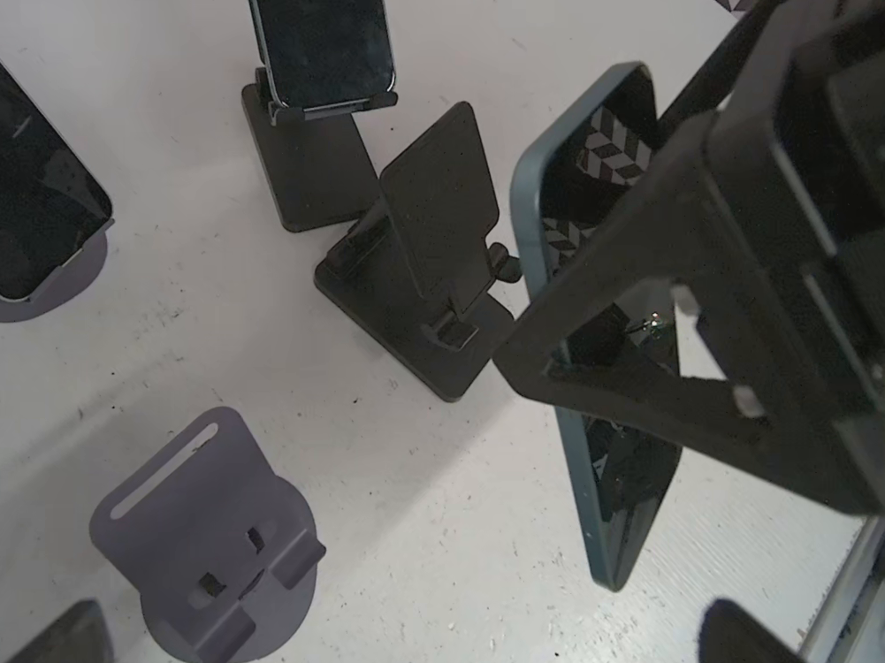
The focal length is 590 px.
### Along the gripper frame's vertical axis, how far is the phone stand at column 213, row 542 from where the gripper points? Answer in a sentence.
It's 3.9 in down.

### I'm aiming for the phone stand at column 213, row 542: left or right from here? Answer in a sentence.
I'm going with left.

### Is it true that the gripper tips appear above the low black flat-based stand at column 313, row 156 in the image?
No.

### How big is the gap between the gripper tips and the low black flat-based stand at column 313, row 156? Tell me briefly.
Close to 13.3 in.

